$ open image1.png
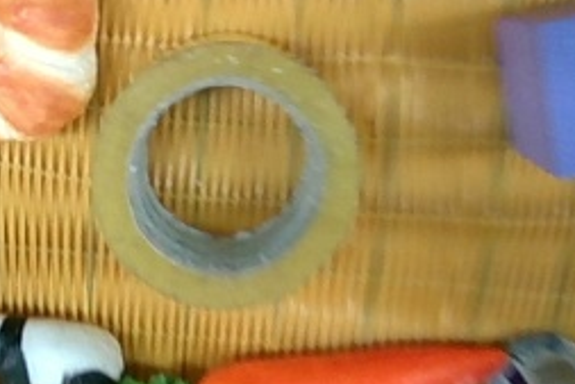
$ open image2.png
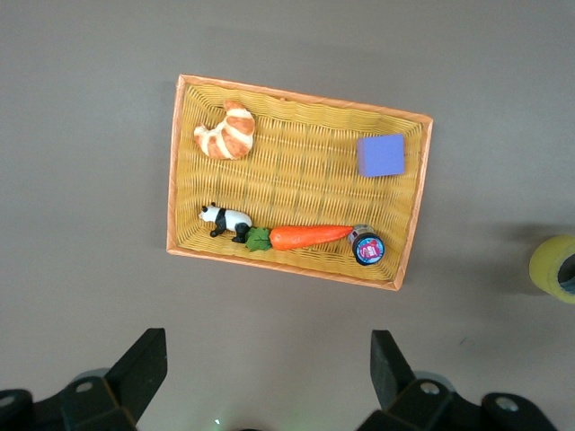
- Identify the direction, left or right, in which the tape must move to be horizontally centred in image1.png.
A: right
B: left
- A
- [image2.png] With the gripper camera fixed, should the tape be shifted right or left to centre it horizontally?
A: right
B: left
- B
